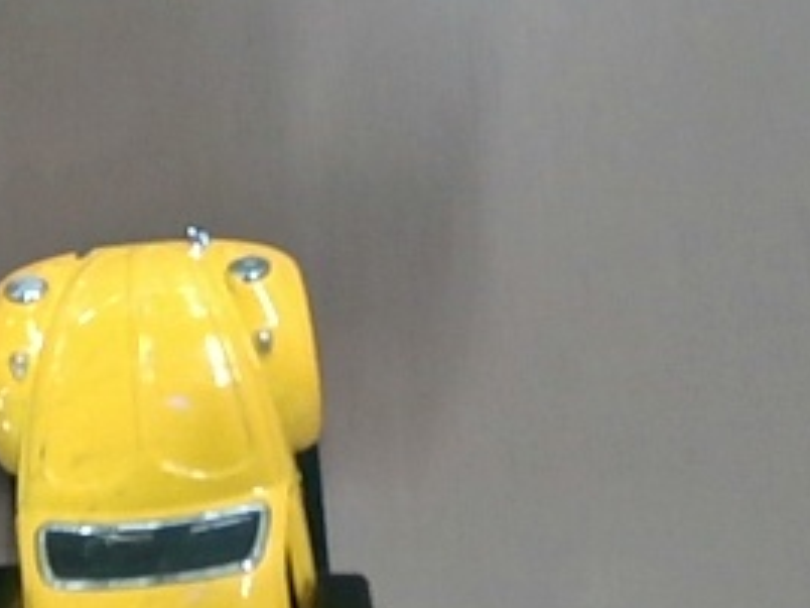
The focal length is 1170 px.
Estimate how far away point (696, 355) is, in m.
0.183
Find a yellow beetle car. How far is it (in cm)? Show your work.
Position in the image: (152, 545)
Endpoints: (25, 596), (315, 572)
Size in pixels = √((315 − 25)² + (596 − 572)²) = 291 px
True size ≈ 3.7 cm
Distance = focal length × true size ÷ size in pixels = 1170 × 3.7 ÷ 291 = 14.9 cm
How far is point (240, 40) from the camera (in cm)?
17.9
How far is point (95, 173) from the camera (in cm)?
17.8
